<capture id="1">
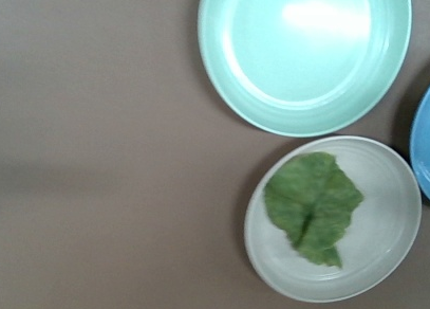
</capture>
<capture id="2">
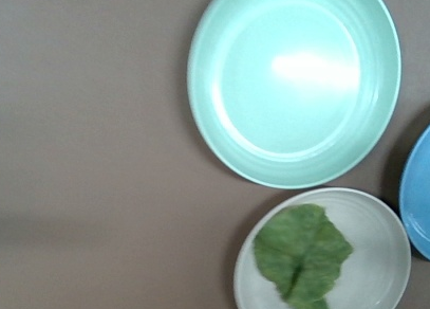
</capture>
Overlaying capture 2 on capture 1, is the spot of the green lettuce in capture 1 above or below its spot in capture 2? above
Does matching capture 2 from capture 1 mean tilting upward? yes
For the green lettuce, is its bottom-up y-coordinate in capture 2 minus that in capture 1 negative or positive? negative
